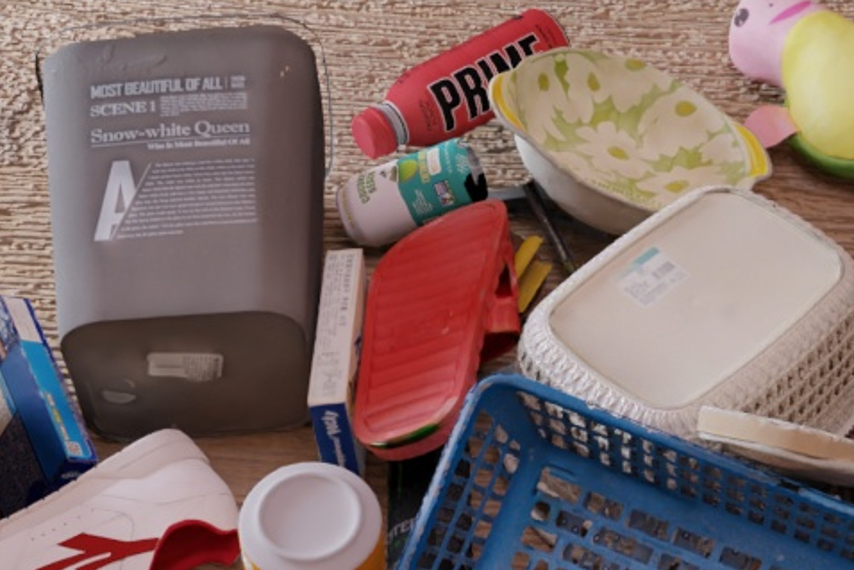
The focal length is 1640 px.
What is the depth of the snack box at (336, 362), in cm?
106.7
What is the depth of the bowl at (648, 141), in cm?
118.4
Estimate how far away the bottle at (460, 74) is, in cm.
122.5
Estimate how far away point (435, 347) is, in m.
1.03
